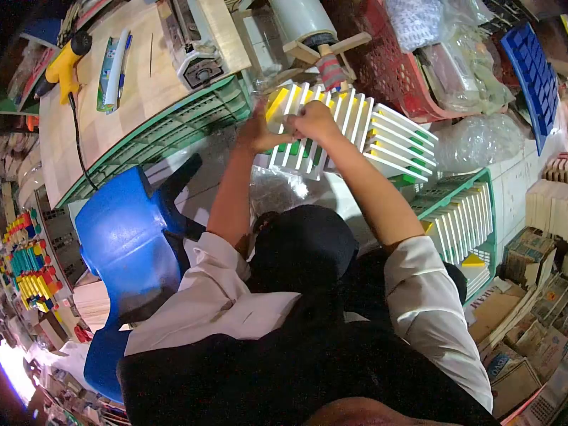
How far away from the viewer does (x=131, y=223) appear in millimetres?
363

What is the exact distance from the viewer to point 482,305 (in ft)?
2.228

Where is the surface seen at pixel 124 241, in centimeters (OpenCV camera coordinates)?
(-33.6, 5.8, 36.5)

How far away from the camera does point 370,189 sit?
0.938ft

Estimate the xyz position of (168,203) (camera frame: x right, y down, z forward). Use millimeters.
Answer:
(-222, -19, 378)

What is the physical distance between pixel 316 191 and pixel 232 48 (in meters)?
0.474

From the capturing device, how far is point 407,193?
68.1cm

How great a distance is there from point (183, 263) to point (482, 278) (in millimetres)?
992

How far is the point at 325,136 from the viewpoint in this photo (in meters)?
0.325

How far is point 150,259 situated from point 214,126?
0.392 meters

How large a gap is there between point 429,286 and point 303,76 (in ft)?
2.150

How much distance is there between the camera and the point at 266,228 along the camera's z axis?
34.5cm

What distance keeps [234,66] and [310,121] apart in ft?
0.531

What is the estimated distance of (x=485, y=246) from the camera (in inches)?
21.09

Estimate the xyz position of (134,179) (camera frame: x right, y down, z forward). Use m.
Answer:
(-0.299, -0.066, 0.355)

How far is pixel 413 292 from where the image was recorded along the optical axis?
21.3 centimetres

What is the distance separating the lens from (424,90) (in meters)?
0.323
